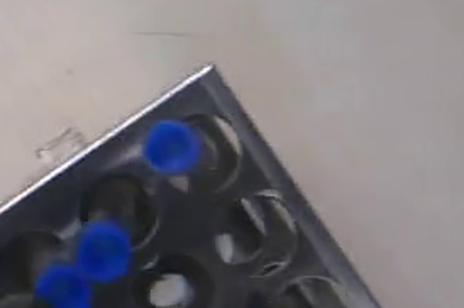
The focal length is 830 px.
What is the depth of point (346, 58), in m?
0.312
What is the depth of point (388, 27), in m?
0.314
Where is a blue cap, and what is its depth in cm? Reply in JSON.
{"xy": [100, 242], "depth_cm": 17.7}
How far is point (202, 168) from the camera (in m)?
0.215
